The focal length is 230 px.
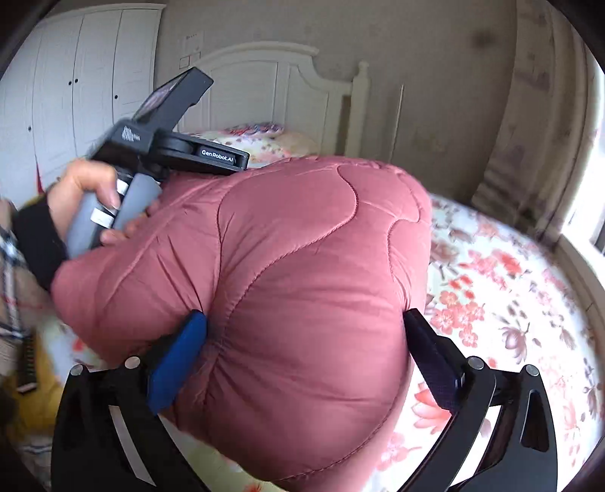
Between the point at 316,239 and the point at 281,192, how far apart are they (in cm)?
4.1

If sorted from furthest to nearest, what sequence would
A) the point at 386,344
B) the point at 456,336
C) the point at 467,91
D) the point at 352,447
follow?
the point at 467,91 > the point at 456,336 > the point at 386,344 > the point at 352,447

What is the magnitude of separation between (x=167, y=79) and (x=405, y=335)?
7.579 feet

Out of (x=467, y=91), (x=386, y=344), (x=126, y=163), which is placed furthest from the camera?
(x=467, y=91)

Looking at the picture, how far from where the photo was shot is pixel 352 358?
8.3 cm

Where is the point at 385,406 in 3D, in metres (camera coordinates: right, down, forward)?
(0.035, 0.066, 0.079)

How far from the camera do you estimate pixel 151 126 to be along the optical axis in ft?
0.46

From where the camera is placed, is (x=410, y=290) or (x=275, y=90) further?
(x=275, y=90)

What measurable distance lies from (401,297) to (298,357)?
0.199ft

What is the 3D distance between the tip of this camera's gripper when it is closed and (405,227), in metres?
0.08

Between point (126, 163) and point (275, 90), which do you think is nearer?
point (126, 163)

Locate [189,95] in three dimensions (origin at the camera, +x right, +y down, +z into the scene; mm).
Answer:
(-103, -139, 159)

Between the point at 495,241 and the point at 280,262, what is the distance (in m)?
0.43

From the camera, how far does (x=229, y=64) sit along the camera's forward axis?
1.08 metres

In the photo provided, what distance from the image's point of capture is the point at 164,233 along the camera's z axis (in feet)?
0.39

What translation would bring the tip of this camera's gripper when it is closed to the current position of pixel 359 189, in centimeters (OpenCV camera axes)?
(3.5, -7.6, 1.6)

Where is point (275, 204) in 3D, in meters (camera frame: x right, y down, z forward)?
(-0.016, -0.026, 0.130)

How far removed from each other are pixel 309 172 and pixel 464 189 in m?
1.17

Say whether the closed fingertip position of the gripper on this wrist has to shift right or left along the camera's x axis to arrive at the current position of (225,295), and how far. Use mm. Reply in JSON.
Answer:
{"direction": "left", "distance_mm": 39}

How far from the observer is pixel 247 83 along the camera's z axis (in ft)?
3.67

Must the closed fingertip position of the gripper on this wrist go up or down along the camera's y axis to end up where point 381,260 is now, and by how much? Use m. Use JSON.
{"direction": "up", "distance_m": 0.031}

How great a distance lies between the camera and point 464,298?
0.680ft

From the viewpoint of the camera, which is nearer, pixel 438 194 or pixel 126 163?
pixel 126 163

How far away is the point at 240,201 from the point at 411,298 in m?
0.11

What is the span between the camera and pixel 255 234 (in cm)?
11.9

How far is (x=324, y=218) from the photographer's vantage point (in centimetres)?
12.3

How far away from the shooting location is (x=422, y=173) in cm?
102.4
